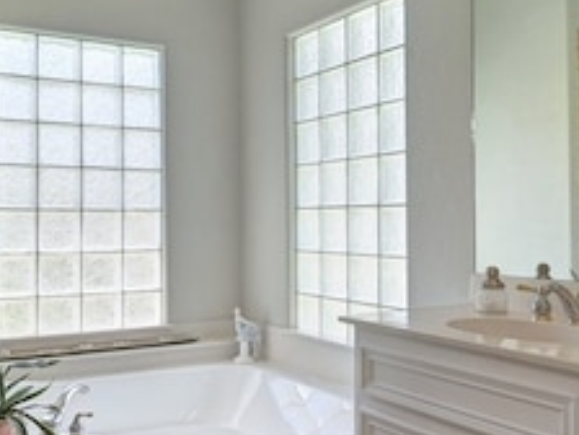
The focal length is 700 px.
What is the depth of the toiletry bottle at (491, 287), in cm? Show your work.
Edge pixels: (488, 265), (493, 314)
Real size ≈ 14.9 cm
Size in pixels = √((493 − 488)² + (314 − 265)²) = 49 px
Depth = focal length × real size ÷ size in pixels = 700 × 14.9 ÷ 49 = 212.9 cm
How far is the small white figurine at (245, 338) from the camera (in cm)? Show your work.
Edge pixels: (241, 307), (244, 362)
Real size ≈ 26.8 cm
Size in pixels = √((244 − 241)² + (362 − 307)²) = 55 px
Depth = focal length × real size ÷ size in pixels = 700 × 26.8 ÷ 55 = 341.1 cm
